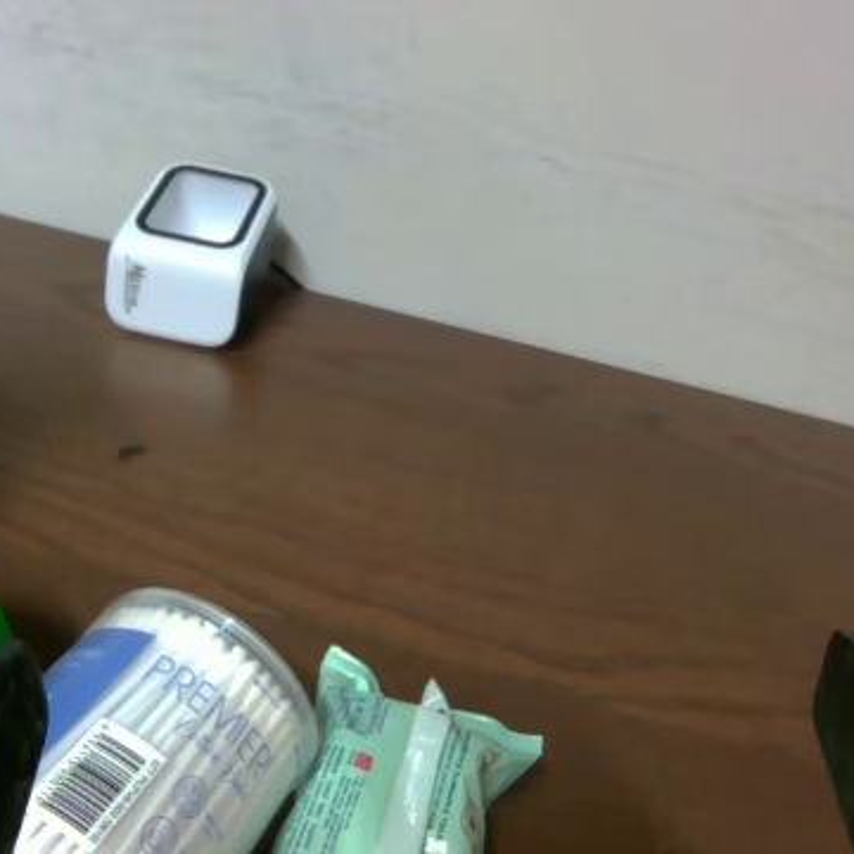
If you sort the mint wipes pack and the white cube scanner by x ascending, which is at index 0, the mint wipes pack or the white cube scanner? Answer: the white cube scanner
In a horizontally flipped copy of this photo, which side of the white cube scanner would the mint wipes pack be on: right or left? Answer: left
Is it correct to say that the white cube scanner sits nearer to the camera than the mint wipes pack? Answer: no
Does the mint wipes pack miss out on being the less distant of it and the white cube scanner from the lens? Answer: no
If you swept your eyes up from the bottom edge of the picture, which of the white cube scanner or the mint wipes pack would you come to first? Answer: the mint wipes pack
